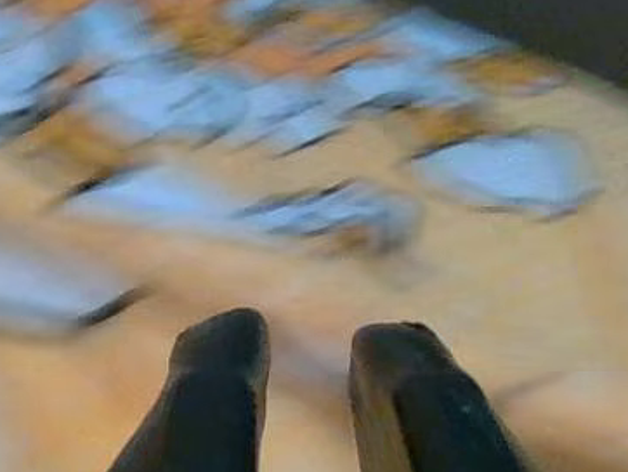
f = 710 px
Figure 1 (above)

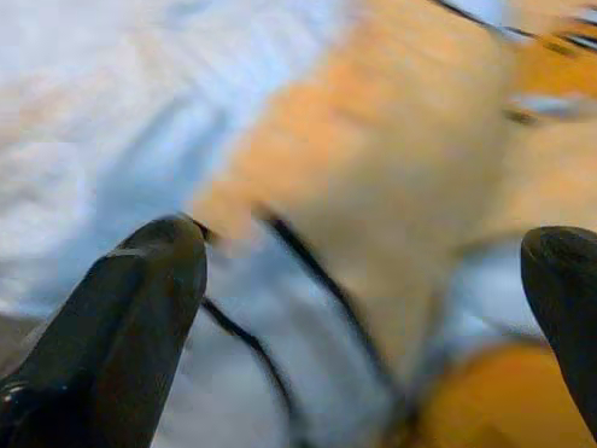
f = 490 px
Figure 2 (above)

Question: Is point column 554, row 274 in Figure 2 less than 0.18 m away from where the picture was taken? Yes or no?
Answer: yes

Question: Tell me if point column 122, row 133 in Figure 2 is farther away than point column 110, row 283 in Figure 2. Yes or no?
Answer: yes

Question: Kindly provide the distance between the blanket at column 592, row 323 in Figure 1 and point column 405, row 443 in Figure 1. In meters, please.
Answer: Roughly 0.335 m.

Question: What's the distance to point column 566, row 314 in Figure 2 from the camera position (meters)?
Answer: Depth: 0.085 m.

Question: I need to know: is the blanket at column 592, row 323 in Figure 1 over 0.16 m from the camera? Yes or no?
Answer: yes

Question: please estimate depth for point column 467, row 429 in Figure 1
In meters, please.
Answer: 0.069 m or so.

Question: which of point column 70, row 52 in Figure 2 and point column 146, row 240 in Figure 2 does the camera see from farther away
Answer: My answer is point column 70, row 52 in Figure 2.

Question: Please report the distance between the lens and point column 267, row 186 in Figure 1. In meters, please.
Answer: 0.404 m, roughly.

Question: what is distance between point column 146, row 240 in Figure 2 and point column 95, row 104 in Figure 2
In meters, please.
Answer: Straight line: 0.354 m.

